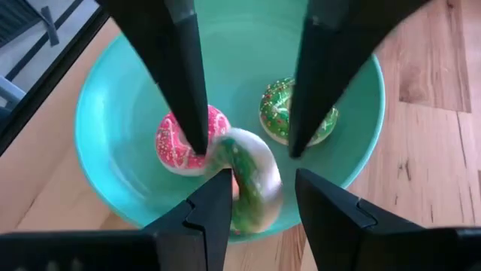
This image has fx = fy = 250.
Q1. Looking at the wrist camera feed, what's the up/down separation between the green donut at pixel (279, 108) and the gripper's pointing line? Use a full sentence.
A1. In end-effector coordinates, the vertical delta from the gripper's pointing axis to the green donut at pixel (279, 108) is 2.0 cm up.

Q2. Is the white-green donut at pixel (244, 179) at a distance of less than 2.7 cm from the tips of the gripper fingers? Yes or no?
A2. yes

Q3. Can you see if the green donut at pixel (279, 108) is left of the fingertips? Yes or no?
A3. no

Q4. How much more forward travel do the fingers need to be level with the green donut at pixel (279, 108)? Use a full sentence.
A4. The gripper's remaining advance to be level with the green donut at pixel (279, 108) is 5.0 cm.

